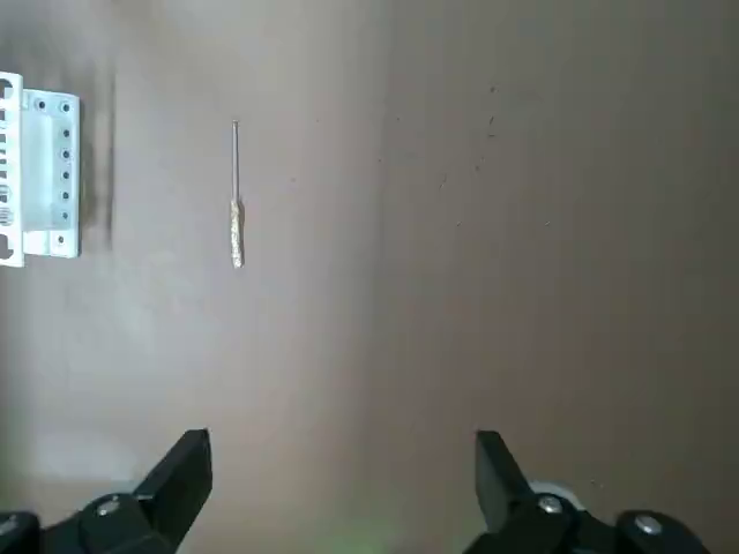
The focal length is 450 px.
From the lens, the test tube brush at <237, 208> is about 60 centimetres away.
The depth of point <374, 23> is 55 centimetres.
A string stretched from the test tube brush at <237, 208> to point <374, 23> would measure 29 centimetres.
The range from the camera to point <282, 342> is 62 centimetres.
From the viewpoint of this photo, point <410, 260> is 59 centimetres away.
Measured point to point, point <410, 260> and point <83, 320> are 48 centimetres apart.
